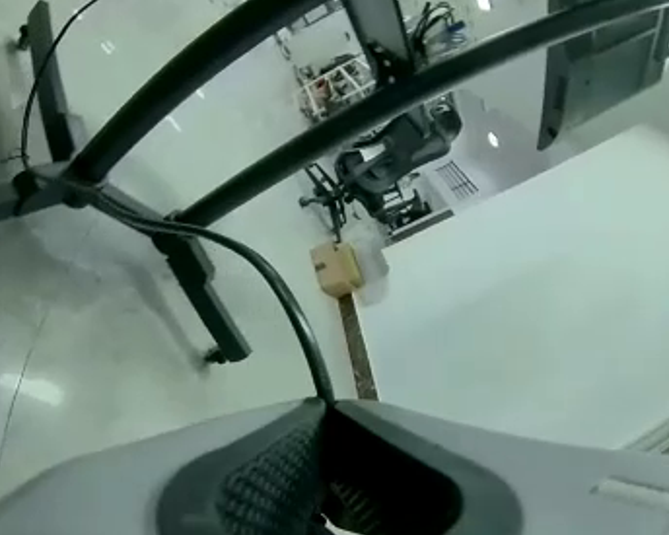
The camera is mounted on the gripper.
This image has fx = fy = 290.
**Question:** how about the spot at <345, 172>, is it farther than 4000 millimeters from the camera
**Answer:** No.

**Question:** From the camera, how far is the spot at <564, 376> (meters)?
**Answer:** 0.970 meters.

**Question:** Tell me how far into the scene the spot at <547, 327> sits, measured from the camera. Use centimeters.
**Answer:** 110.1 centimeters.

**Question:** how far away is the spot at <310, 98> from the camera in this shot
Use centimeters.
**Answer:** 451.2 centimeters.

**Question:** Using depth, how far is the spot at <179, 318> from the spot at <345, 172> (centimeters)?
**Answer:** 152.9 centimeters.

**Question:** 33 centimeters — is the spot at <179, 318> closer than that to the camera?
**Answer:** No.

